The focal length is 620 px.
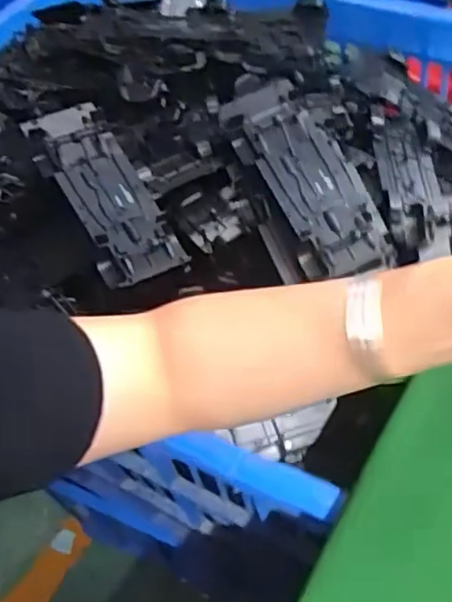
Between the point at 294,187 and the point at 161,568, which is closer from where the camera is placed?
the point at 294,187

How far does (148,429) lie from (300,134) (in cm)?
35.5

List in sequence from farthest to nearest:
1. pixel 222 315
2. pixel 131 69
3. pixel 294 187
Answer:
pixel 131 69 → pixel 294 187 → pixel 222 315

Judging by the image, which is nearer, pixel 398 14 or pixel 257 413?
pixel 257 413

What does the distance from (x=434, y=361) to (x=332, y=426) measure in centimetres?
26.4

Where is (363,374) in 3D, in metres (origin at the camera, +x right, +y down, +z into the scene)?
(0.071, 0.038, 0.316)

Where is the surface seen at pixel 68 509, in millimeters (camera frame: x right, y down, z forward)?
(-295, 394, 1163)

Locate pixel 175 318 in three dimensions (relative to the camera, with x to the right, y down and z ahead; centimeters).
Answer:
(-2.8, 1.1, 35.6)

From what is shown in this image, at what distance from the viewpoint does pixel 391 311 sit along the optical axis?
30.1 cm

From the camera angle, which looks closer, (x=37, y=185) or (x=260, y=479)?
(x=260, y=479)

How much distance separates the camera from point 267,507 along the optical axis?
50.9cm

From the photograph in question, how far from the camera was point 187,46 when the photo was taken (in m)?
0.83

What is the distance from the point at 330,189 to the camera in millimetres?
588

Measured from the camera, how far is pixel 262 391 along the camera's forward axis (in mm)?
341

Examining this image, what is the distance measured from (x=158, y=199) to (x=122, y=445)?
1.063 feet

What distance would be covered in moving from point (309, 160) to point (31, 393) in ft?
1.34

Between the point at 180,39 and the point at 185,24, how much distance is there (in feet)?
0.06

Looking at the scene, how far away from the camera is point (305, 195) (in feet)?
1.93

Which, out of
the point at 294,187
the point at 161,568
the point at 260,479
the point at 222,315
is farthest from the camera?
the point at 161,568

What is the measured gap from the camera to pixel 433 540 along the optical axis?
346 millimetres

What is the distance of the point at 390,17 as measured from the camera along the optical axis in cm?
82.3

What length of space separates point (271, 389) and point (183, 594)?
2.954 ft

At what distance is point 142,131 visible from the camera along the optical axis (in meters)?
0.70
